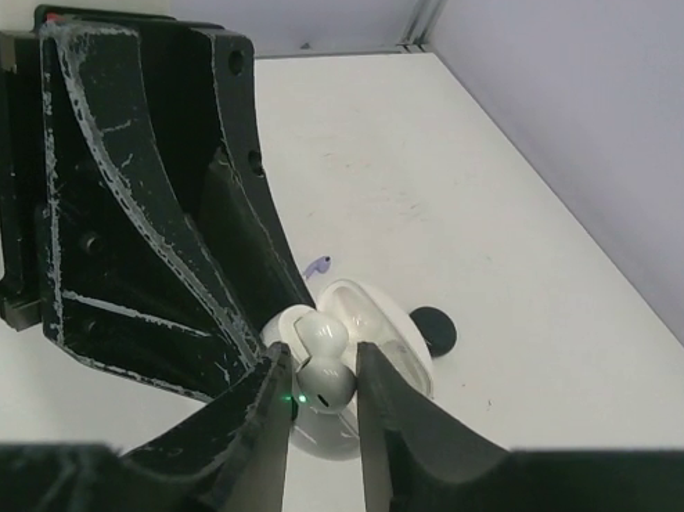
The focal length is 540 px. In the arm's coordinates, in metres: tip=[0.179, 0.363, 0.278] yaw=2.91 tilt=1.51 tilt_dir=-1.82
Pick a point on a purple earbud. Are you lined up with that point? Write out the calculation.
Purple earbud: at (317, 266)
Spot straight below the gripper: (321, 357)
Error right in the image ≈ 0.068 m
Error up in the image ≈ 0.239 m
Image right, in the arm's axes = (cos(yaw), sin(yaw)) = (cos(2.91), sin(2.91)) = (-0.973, 0.230)
Image up, in the arm's axes = (-sin(yaw), cos(yaw)) = (-0.230, -0.973)
Move = error right · image right + error up · image up = 0.068 · (-0.973, 0.230) + 0.239 · (-0.230, -0.973) = (-0.121, -0.217) m
New position = tip + move = (0.179, 0.363) + (-0.121, -0.217) = (0.058, 0.146) m
Length of the move = √((-0.121)² + (-0.217)²) = 0.248 m
Lined up (within 0.02 m)? 0.248 ≥ 0.02, so no
